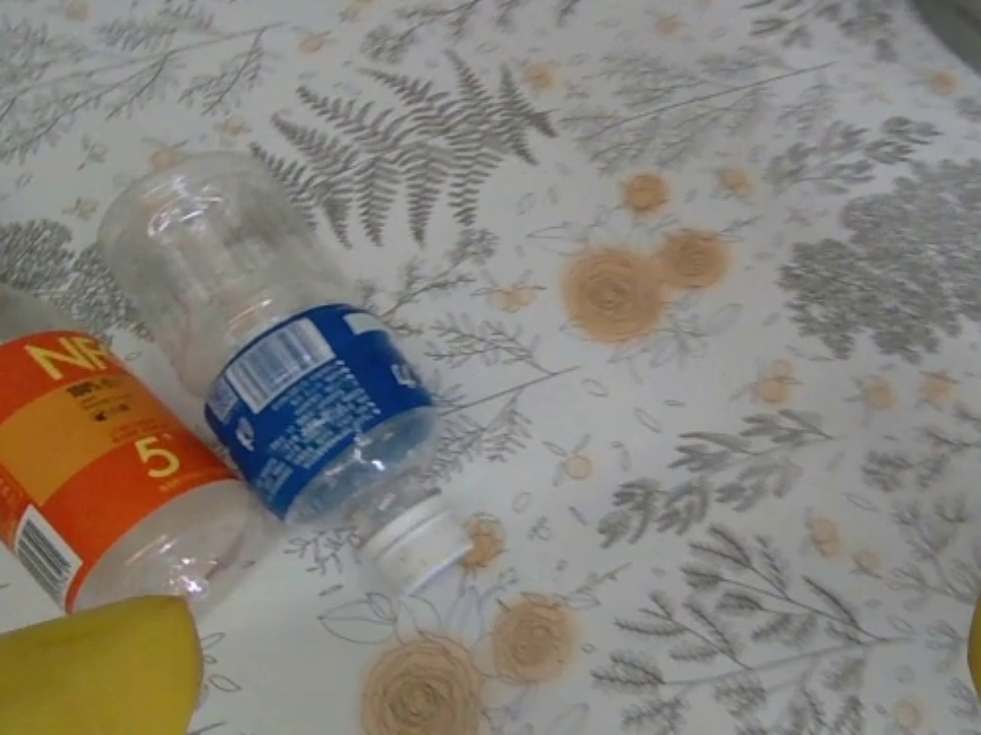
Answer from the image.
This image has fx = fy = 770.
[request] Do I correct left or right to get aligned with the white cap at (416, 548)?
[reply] Left
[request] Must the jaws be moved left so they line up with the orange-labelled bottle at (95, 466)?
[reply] Yes
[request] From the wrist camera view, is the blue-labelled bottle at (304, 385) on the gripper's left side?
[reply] Yes
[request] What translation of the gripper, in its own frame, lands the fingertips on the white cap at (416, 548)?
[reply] 4.8 cm left, then 8.8 cm down, then 11.6 cm forward
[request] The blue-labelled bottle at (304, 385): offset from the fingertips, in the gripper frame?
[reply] 8.1 cm left, then 4.0 cm down, then 13.3 cm forward
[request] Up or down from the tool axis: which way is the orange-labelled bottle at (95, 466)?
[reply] Down
